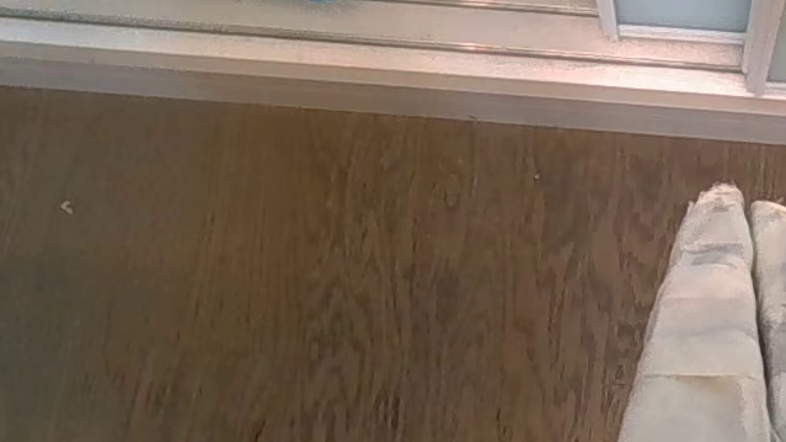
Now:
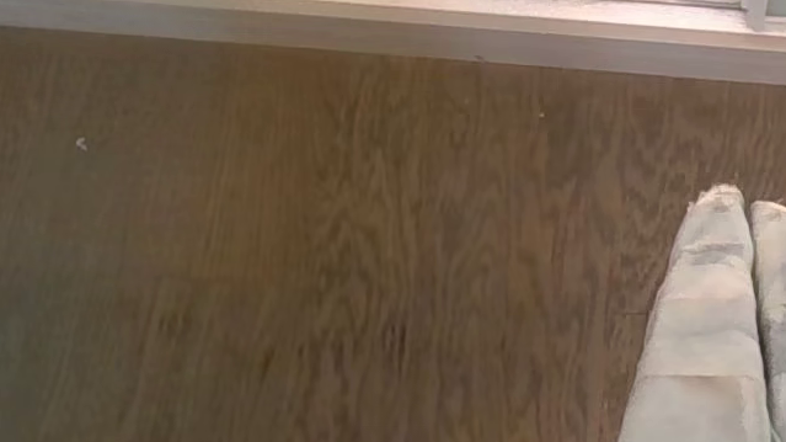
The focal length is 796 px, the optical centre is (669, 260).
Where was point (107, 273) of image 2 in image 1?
[93, 342]
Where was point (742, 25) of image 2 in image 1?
[742, 88]
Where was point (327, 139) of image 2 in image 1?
[318, 202]
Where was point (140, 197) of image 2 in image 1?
[128, 263]
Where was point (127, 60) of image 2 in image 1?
[114, 120]
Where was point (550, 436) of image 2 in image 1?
out of view
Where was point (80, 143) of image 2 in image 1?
[66, 206]
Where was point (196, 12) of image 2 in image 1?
[184, 74]
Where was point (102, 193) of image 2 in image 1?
[89, 259]
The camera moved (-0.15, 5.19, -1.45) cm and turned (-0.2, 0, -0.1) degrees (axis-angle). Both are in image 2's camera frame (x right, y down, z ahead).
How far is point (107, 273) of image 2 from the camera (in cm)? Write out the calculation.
In image 1: (93, 342)
Lens distortion: small
Corrected for the turn = (93, 342) rotated by (0.2, 0, 0.1) degrees = (93, 338)
Disparity in y = 338 − 273 = 65 px
Pixels from centre = 338 − 260 = 78 px
Depth = (focal length × move down − pixels from centre × move ahead) ÷ disparity = (796 × 5.19 − 78 × (-1.45)) ÷ 65 = (4131.24 − (-113.1)) ÷ 65 = 4244.34 ÷ 65 = 65.3 cm
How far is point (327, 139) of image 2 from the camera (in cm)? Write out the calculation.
In image 1: (318, 202)
Lens distortion: small
Corrected for the turn = (318, 202) rotated by (0.2, 0, 0.1) degrees = (318, 199)
Disparity in y = 199 − 139 = 60 px
Pixels from centre = 199 − 260 = -61 px
Depth = (focal length × move down − pixels from centre × move ahead) ÷ disparity = (796 × 5.19 − (-61) × (-1.45)) ÷ 60 = (4131.24 − 88.45) ÷ 60 = 4042.79 ÷ 60 = 67.4 cm
